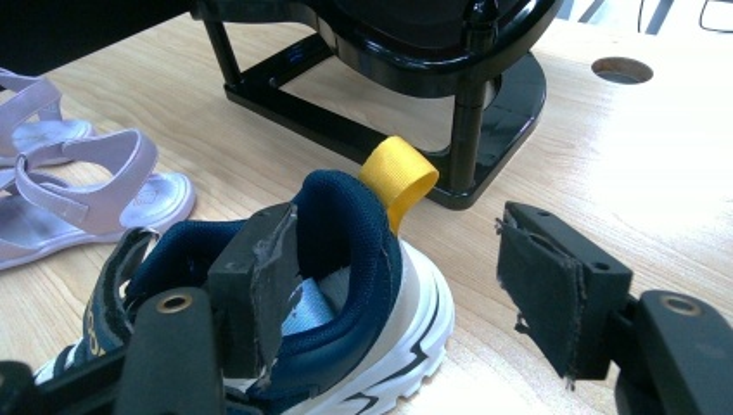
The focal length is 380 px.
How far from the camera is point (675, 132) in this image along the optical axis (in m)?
0.280

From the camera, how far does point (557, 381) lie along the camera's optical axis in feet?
0.577

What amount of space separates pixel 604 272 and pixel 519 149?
0.234m

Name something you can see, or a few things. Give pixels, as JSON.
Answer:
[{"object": "navy sneaker", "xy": [346, 286]}]

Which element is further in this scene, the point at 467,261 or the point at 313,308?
the point at 467,261

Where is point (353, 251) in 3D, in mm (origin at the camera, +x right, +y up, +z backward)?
(-4, -15, -124)

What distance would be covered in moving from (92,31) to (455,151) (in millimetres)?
554

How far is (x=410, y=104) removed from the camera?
1.096 feet

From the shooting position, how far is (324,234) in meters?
0.148

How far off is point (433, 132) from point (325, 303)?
19.4cm

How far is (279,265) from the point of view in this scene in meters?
0.083

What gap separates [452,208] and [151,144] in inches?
7.88

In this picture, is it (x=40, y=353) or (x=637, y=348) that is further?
(x=40, y=353)

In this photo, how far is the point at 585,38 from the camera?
385 mm

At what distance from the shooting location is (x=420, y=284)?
0.544 feet

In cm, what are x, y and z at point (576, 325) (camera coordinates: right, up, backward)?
(4.0, -2.3, -7.2)

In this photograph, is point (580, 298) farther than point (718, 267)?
No

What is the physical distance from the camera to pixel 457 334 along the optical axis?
0.195m
